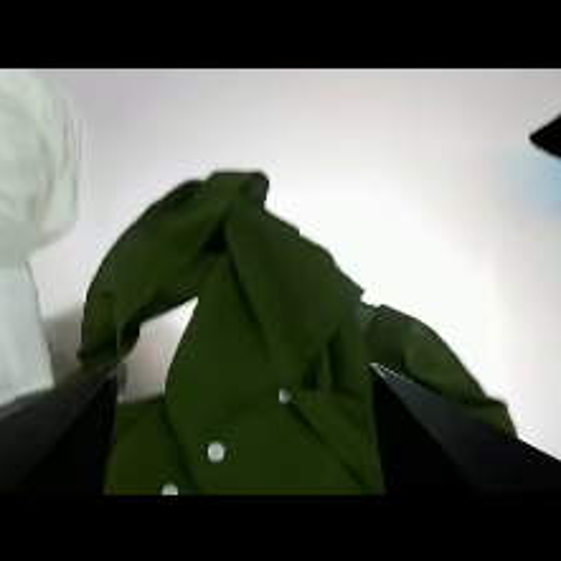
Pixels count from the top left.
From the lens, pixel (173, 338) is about 51cm away.
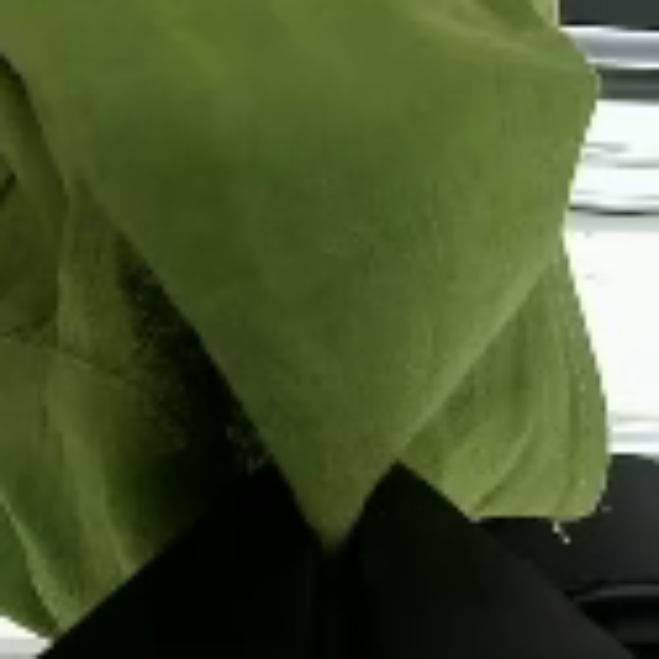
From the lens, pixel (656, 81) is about 40cm away.
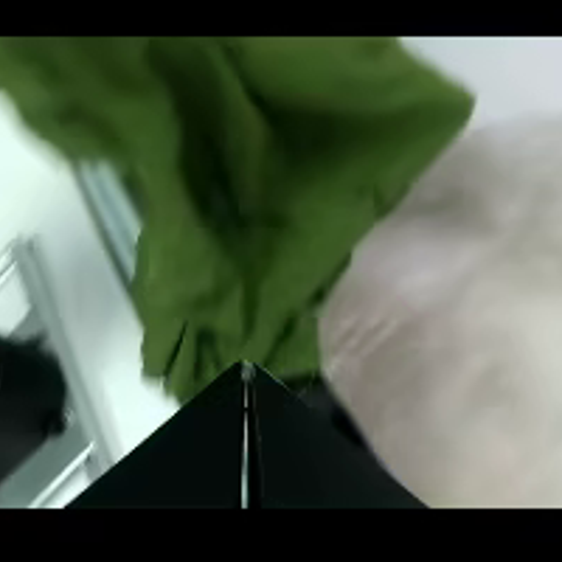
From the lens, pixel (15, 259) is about 77cm away.
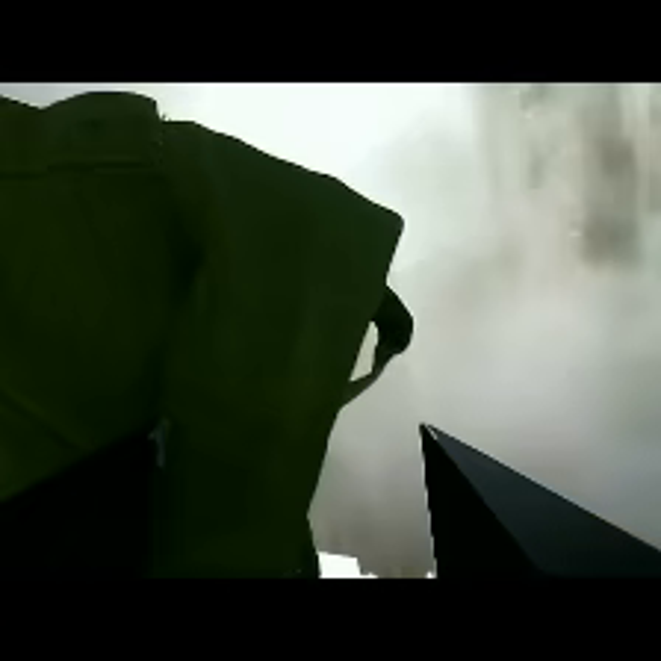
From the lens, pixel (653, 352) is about 26cm away.
